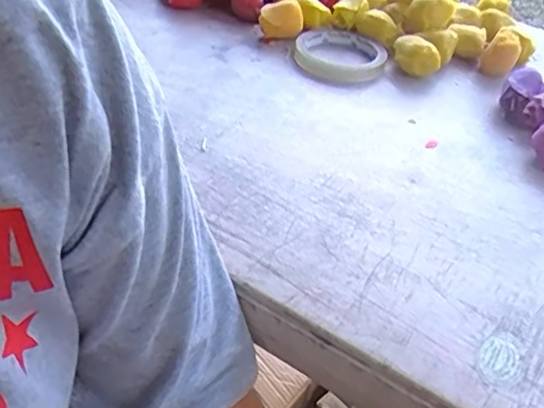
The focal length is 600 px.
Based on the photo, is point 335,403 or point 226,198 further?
point 335,403

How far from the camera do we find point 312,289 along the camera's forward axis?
370mm

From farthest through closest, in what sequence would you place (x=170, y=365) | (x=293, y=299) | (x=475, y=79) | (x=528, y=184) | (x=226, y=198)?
(x=475, y=79) > (x=528, y=184) > (x=226, y=198) > (x=293, y=299) > (x=170, y=365)

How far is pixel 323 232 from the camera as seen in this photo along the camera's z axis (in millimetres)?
405

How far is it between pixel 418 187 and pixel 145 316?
0.785ft

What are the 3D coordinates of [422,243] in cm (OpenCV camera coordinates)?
(10.2, 2.7, 40.7)

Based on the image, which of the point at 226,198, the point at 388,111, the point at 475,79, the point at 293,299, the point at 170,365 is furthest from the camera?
the point at 475,79

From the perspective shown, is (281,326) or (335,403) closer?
(281,326)

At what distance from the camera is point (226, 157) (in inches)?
17.98

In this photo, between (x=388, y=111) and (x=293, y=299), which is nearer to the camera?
(x=293, y=299)

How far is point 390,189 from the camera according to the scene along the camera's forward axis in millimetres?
447

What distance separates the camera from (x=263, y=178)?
0.441 meters

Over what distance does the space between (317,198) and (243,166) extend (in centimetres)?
6.3

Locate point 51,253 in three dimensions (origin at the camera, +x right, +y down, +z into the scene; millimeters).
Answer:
(-86, 19, 230)

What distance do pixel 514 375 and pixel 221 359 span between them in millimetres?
167

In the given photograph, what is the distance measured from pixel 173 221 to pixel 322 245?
0.133 m

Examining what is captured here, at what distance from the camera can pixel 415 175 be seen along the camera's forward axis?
1.516 feet

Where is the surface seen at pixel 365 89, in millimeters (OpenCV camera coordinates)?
(87, -107, 562)

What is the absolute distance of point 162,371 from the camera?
32.9cm

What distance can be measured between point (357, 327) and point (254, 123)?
0.700 feet

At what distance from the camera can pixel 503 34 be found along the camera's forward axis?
60.1 cm

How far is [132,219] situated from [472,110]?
40.6cm

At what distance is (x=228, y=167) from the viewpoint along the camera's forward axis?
44.6 cm
